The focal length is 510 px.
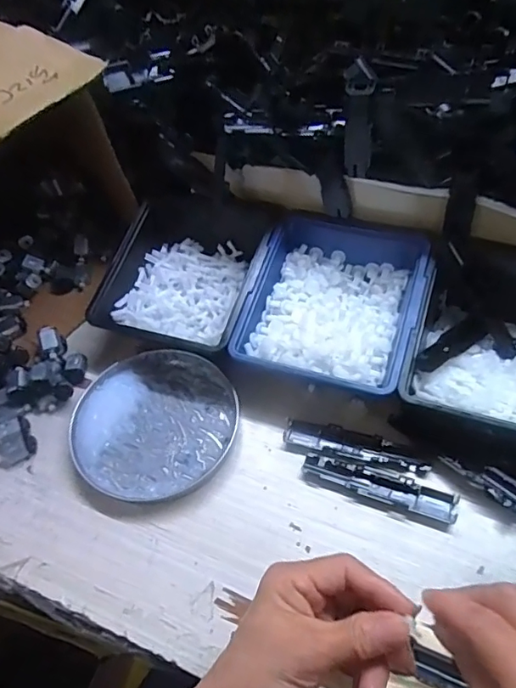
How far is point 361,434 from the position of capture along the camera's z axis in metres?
0.428

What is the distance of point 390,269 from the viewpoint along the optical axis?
1.605 ft

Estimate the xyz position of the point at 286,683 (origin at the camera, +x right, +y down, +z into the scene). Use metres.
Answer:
(0.014, 0.161, 0.243)

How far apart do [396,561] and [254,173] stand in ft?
1.189

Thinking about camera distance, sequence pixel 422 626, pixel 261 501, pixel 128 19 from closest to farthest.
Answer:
1. pixel 422 626
2. pixel 261 501
3. pixel 128 19

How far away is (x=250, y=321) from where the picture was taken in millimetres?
458

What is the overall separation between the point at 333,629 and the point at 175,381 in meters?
0.281

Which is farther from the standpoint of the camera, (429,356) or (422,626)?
(429,356)

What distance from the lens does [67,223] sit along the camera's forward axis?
59.2 cm

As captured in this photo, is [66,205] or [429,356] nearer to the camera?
[429,356]

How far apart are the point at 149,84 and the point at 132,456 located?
0.348 m

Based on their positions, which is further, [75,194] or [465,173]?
[75,194]

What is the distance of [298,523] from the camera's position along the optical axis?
1.312 ft

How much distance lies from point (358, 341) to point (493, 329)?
0.124 m

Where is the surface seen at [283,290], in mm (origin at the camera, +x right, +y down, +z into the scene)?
(25, -50, 485)

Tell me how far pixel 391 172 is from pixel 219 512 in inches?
12.66

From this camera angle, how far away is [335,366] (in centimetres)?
42.5

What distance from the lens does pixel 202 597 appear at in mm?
373

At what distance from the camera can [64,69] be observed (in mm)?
422

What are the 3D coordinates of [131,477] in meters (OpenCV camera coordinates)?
(-0.107, 0.113, 0.431)

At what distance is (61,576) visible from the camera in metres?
0.389

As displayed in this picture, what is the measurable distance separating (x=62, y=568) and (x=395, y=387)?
293mm

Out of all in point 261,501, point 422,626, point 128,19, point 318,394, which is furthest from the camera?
point 128,19
